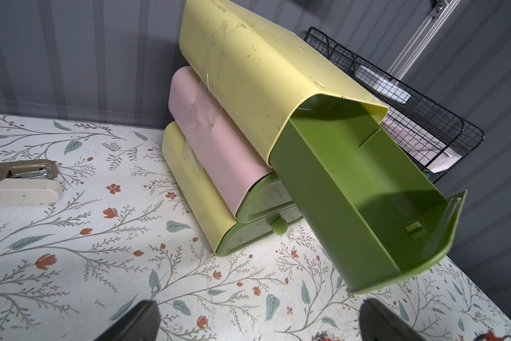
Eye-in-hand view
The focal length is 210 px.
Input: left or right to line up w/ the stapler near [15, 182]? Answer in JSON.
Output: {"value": "left"}
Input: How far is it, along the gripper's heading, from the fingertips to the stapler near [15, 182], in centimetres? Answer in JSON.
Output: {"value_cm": 14.1}
